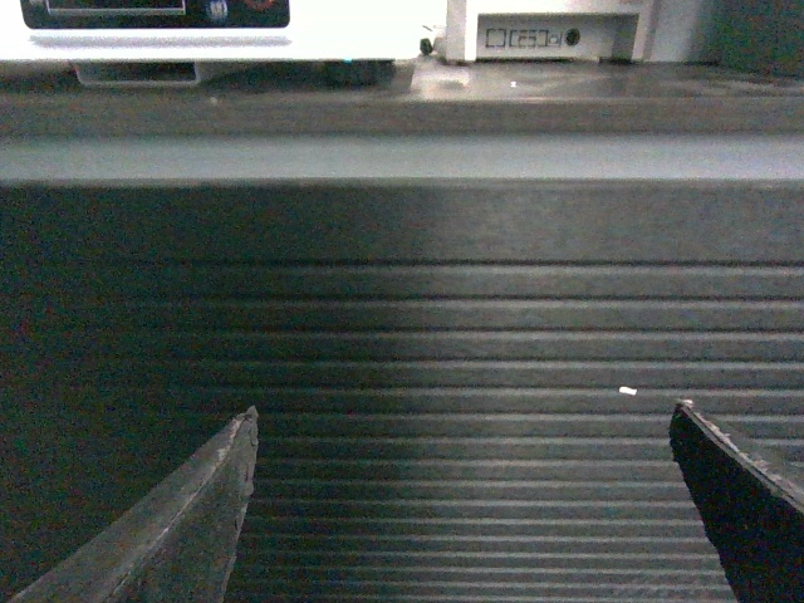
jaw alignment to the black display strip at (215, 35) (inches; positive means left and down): (+4.5, -2.5)
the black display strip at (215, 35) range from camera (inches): 10.3
